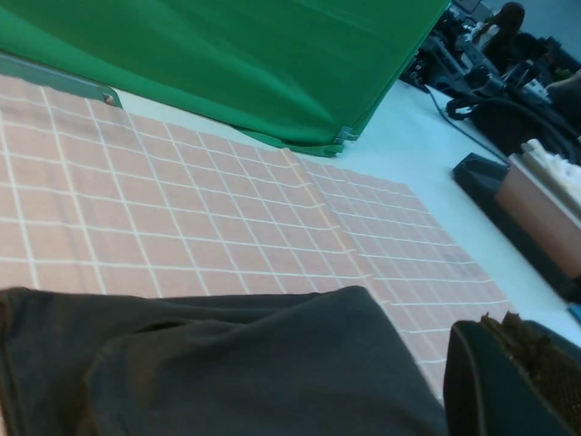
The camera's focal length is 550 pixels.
depth of the spot at pixel (501, 317)
[A] 84.9 cm
[B] 57.7 cm
[C] 125.1 cm

A

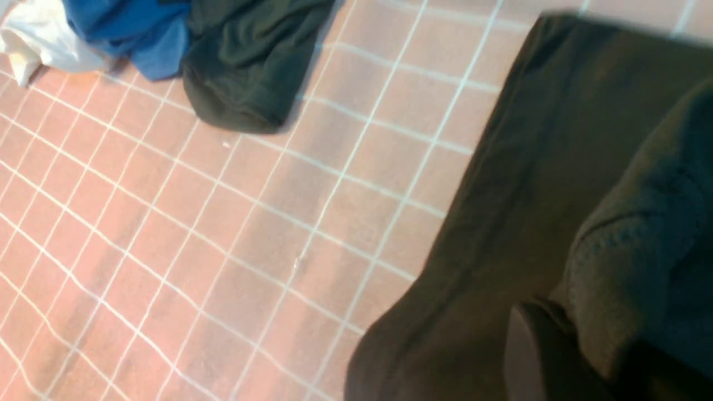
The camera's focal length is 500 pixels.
depth of the spot at pixel (239, 99)
[A] 36.5 cm
[B] 65.0 cm
[C] 115.5 cm

A

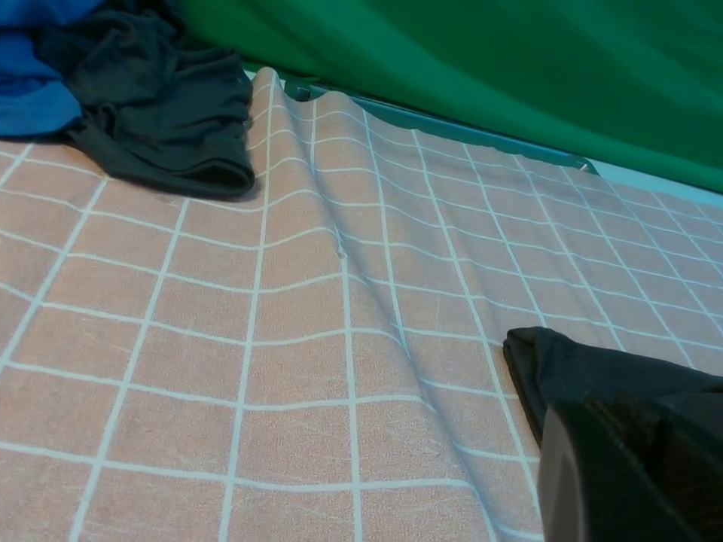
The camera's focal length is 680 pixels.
depth of the spot at pixel (68, 463)
[A] 24.7 cm
[B] 14.9 cm

A

